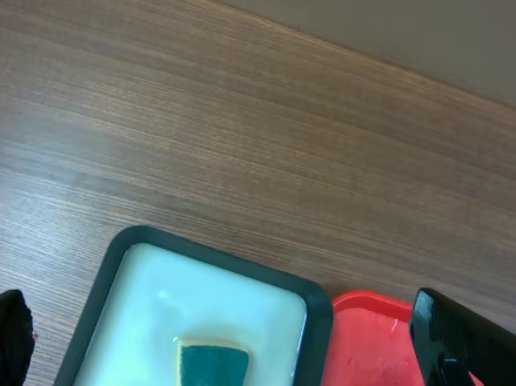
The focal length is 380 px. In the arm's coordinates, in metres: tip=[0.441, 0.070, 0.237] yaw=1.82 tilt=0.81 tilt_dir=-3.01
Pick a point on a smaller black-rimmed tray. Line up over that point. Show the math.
Smaller black-rimmed tray: at (109, 304)
Spot straight below the gripper: (184, 313)
Offset right in the picture ≈ -0.062 m
Offset up in the picture ≈ 0.007 m
Picture right, in the arm's axes = (cos(yaw), sin(yaw)) = (cos(1.82), sin(1.82)) = (-0.247, 0.969)
Picture up, in the arm's axes = (-sin(yaw), cos(yaw)) = (-0.969, -0.247)
Move = offset right × picture right + offset up × picture up = -0.062 × (-0.247, 0.969) + 0.007 × (-0.969, -0.247) = (0.009, -0.062) m
New position = tip + move = (0.441, 0.070) + (0.009, -0.062) = (0.450, 0.008) m
Distance to move = √(0.009² + (-0.062)²) = 0.063 m
Lined up already (within 0.02 m)? 0.063 ≥ 0.02, so no
